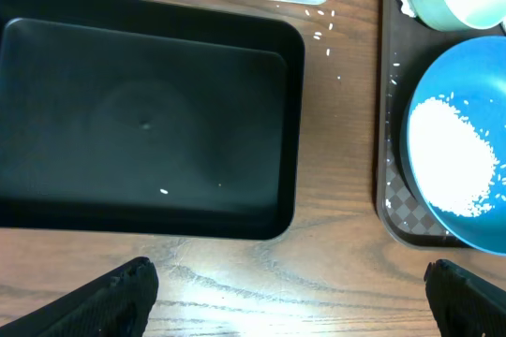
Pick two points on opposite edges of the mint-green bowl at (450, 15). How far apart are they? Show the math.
Actual size ≈ 8.2 cm
Edges: (418, 15), (505, 15)
Size in the image = 505 - 418 = 87 px
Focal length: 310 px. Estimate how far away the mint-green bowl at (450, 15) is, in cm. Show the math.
Depth = focal length × actual size / size in the image = 310 × 8.2 / 87 = 29.2 cm
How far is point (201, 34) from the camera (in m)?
0.271
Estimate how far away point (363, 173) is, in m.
0.299
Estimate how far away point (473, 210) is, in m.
0.309
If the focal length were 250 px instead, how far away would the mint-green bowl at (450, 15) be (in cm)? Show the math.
Depth = focal length × actual size / size in the image = 250 × 8.2 / 87 = 23.6 cm
